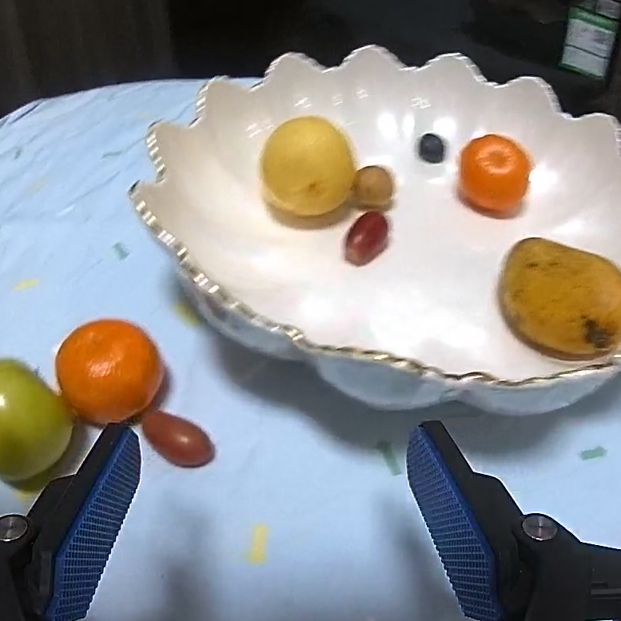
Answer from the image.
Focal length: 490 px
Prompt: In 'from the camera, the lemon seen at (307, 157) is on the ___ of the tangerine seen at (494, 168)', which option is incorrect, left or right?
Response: Right

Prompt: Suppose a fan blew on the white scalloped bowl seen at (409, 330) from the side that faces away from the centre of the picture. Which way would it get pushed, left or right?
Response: Left

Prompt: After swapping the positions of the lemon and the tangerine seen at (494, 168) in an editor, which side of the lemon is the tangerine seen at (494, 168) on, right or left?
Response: Left

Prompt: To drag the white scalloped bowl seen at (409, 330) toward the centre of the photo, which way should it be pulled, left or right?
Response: Left

